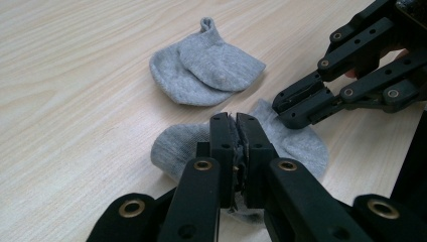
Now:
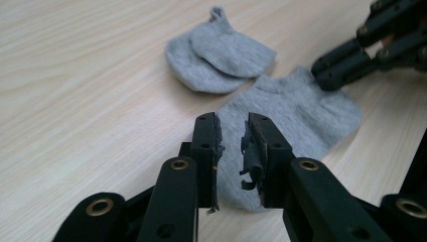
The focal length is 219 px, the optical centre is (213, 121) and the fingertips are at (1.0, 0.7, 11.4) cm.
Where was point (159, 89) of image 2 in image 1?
[147, 102]
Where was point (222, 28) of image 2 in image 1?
[211, 40]
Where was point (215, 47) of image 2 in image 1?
[200, 60]
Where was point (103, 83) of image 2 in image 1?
[90, 97]
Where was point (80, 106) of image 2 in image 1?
[66, 122]
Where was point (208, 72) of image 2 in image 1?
[194, 83]
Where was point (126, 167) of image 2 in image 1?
[114, 184]
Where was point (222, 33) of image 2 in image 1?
[210, 45]
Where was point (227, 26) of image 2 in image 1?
[216, 38]
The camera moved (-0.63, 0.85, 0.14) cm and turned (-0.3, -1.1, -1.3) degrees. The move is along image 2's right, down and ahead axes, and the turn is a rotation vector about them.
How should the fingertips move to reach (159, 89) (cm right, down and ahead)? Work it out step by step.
In image 1: (147, 102)
Lens distortion: small
Without the rotation = (147, 102) rotated by (0.3, 1.1, 1.3) degrees = (152, 100)
Shift in y = 100 - 89 = 11 px
Pixels from centre = 100 - 121 = -21 px
Depth = (focal length * move down - pixels from centre * move ahead) / shift = (219 * 0.85 - (-21) * 0.14) / 11 = (186.15 - (-2.94)) / 11 = 189.09 / 11 = 17.2 cm
Right of the camera = (x - centre x) * depth / focal length = (159 - 213) * 17.2 / 219 = -4.2 cm
Down from the camera = (y - centre y) * depth / focal length = (89 - 121) * 17.2 / 219 = -2.5 cm
Offset = (right, down, depth) - fingertips = (-4.2, -2.5, 17.2) - (1.0, 0.7, 11.4) = (-5.2, -3.2, 5.8) cm
Between the fingers? no
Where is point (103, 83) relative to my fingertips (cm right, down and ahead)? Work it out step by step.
In image 1: (90, 97)
Lens distortion: small, but there's too little parallax to triangulate reliably
Estimated depth ~ 17.3 cm
Right of the camera = (x - centre x) * depth / focal length = (103 - 213) * 17.3 / 219 = -8.7 cm
Down from the camera = (y - centre y) * depth / focal length = (83 - 121) * 17.3 / 219 = -3.0 cm
Offset = (right, down, depth) - fingertips = (-8.7, -3.0, 17.3) - (1.0, 0.7, 11.4) = (-9.7, -3.7, 5.9) cm
Between the fingers? no
